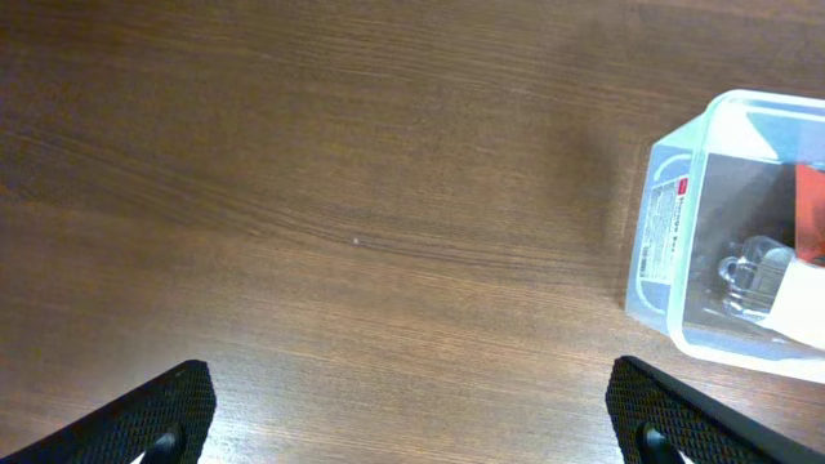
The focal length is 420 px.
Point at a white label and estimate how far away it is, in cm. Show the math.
Location: (663, 221)
Edge pixels: (653, 280), (669, 182)
Span in the image = sqrt((669 - 653)**2 + (280 - 182)**2) = 99 px
Real span ~ 7.5 cm
Depth = focal length * real span / span in the image = 420 * 7.5 / 99 = 31.8 cm
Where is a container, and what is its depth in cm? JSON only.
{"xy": [723, 291], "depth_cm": 37.2}
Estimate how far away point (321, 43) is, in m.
0.405
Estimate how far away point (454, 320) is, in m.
0.387
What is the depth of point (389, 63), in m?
0.400
